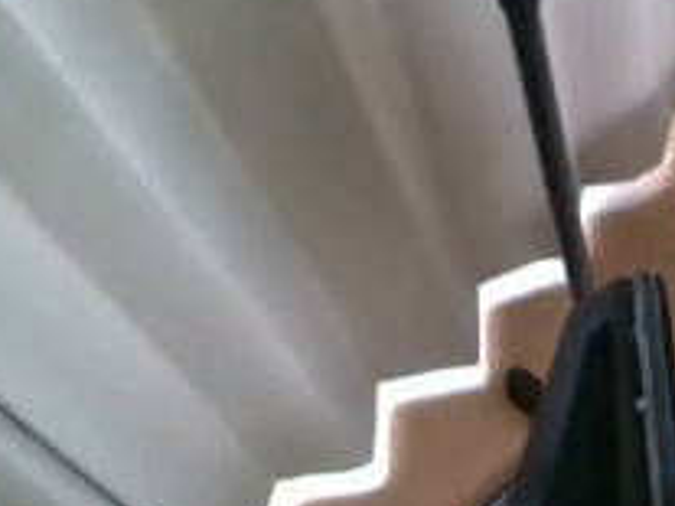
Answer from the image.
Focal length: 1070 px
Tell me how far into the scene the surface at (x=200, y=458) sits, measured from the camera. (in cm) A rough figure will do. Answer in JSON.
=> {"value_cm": 121}
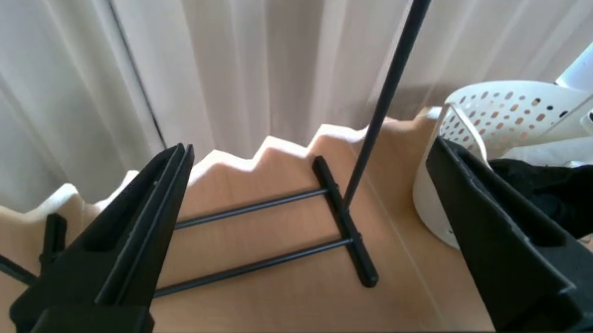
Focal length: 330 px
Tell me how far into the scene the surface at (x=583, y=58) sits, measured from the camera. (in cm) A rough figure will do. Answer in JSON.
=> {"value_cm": 116}
